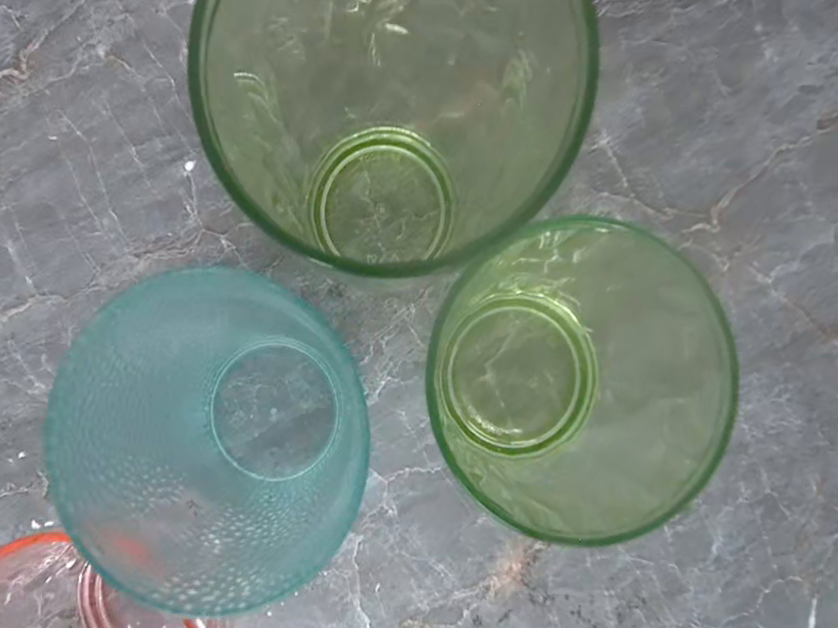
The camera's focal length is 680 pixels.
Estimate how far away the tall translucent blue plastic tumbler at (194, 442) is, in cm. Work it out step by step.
Physical size ~ 7.8 cm
Opposite edges: (45, 442), (368, 442)
Size in the image = 368 - 45 = 323 px
Depth = focal length * physical size / size in the image = 680 * 7.8 / 323 = 16.4 cm
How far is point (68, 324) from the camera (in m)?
0.281
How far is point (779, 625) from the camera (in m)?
0.266
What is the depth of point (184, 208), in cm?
28.0
